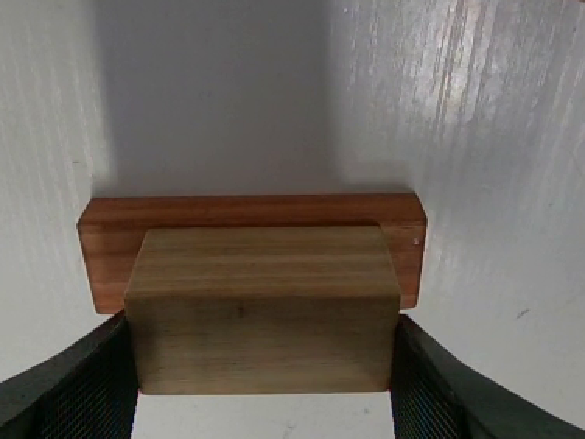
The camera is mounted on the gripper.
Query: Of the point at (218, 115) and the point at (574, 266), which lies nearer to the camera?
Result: Comparing the point at (218, 115) and the point at (574, 266), the smaller distance from the camera belongs to the point at (218, 115).
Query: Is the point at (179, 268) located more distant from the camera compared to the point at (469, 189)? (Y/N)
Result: N.
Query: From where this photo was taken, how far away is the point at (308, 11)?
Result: The z-distance from the camera to the point at (308, 11) is 14 cm.
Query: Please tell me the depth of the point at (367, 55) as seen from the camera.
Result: Looking through the camera, the point at (367, 55) is about 15 cm away.
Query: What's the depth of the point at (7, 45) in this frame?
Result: The distance from the camera to the point at (7, 45) is 14 cm.
